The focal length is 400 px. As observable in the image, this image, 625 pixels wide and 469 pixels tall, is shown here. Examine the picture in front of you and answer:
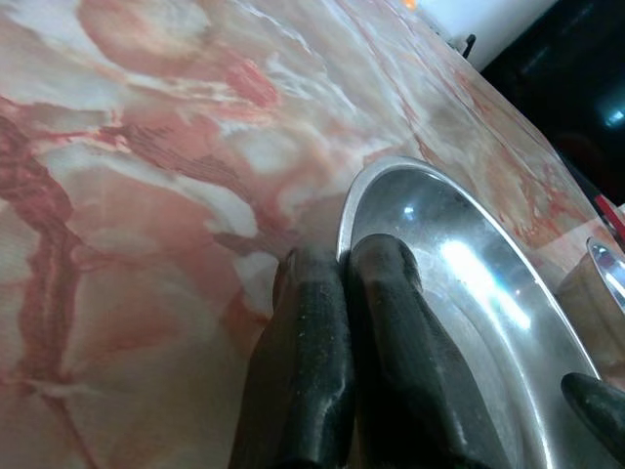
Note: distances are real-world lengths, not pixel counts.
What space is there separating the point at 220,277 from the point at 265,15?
0.792 ft

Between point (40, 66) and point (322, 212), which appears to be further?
point (322, 212)

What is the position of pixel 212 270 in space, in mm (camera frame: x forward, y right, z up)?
(136, -35, -12)

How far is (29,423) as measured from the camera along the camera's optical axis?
0.284 ft

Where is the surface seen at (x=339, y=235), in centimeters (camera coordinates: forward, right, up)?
(12.2, 0.8, 0.0)

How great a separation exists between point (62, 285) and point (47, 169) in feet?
0.130

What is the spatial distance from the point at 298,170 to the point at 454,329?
0.115 meters

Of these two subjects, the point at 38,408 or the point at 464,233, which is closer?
the point at 38,408

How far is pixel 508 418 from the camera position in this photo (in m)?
0.191

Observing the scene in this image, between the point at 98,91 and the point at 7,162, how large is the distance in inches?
2.02

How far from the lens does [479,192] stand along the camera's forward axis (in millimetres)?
374

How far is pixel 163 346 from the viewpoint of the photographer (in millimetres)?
112

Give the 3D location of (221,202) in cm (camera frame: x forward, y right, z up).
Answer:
(15.6, -3.7, 1.3)

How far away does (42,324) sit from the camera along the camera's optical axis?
9.7 centimetres

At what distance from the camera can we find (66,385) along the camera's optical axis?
0.094 meters

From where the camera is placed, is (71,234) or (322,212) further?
(322,212)

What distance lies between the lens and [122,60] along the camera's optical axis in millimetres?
170

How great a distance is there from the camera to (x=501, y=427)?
0.185m

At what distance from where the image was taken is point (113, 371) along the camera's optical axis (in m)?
0.101

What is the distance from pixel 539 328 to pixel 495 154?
33.9 centimetres

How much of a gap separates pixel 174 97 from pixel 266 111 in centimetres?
5.5

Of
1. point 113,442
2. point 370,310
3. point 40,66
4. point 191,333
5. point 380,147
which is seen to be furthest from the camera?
point 380,147

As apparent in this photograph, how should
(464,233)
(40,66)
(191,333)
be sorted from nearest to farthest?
1. (191,333)
2. (40,66)
3. (464,233)
